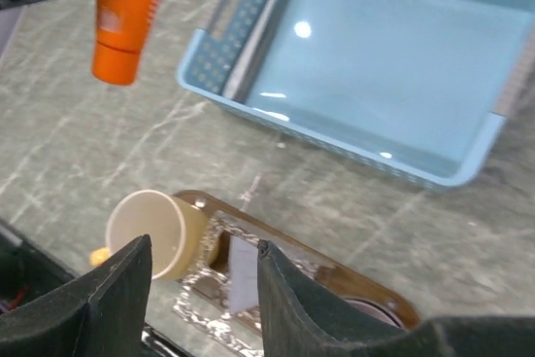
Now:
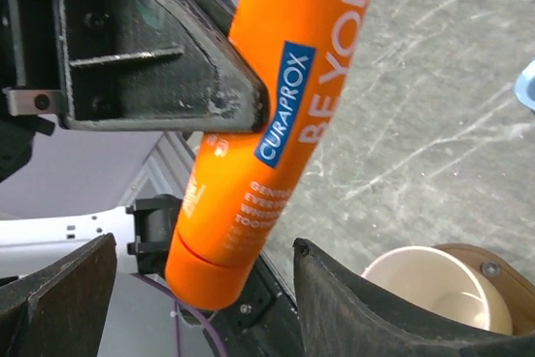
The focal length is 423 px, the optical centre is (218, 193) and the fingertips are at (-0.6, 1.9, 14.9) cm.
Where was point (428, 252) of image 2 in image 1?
[146, 193]
